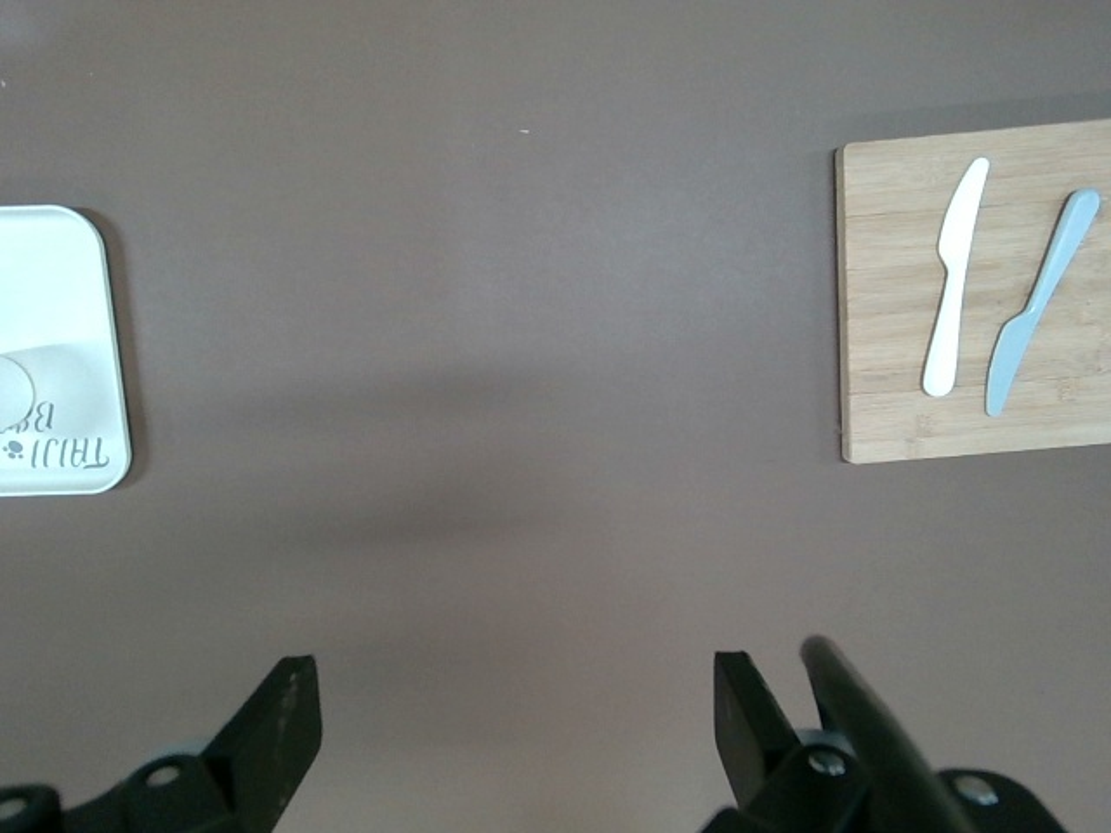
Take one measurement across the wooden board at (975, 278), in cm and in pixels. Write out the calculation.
Actual size: about 23.6 cm
Edge pixels: (972, 134), (980, 451)
Size in pixels = sqrt((980 - 972)^2 + (451 - 134)^2) = 317 px
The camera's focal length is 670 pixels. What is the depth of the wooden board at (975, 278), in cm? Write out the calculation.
Depth = focal length * actual size / size in pixels = 670 * 23.6 / 317 = 49.9 cm
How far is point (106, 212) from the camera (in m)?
0.501
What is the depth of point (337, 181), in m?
0.498
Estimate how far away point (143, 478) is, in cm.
53.5
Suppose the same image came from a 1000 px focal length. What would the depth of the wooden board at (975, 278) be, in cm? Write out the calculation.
Depth = focal length * actual size / size in pixels = 1000 * 23.6 / 317 = 74.4 cm
